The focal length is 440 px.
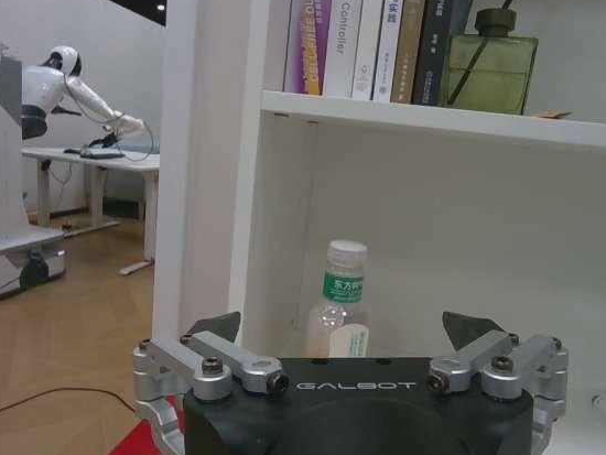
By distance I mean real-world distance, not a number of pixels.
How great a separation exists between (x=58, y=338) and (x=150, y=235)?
3.685 feet

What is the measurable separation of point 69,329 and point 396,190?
1.995 metres

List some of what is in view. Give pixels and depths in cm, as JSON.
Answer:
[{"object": "small bottle", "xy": [341, 307], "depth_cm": 43.9}]

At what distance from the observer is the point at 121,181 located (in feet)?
13.724

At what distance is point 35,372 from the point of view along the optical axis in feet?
5.743

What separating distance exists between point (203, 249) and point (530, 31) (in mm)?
573

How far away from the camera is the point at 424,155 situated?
60.1 cm

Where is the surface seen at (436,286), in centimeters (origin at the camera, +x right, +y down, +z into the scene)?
(19.6, 8.7, 62.9)

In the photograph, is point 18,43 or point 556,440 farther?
point 18,43

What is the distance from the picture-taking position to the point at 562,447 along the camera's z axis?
0.475 meters

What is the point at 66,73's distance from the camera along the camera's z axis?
2561 millimetres

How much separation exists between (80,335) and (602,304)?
2.103 metres

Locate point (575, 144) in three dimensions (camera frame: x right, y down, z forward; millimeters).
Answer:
(226, -68, 347)

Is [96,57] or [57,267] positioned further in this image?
[96,57]

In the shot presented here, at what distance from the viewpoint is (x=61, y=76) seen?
2510 mm

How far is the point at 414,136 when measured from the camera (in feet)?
1.965

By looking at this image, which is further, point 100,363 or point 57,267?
point 57,267

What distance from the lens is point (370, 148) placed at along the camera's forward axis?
618mm
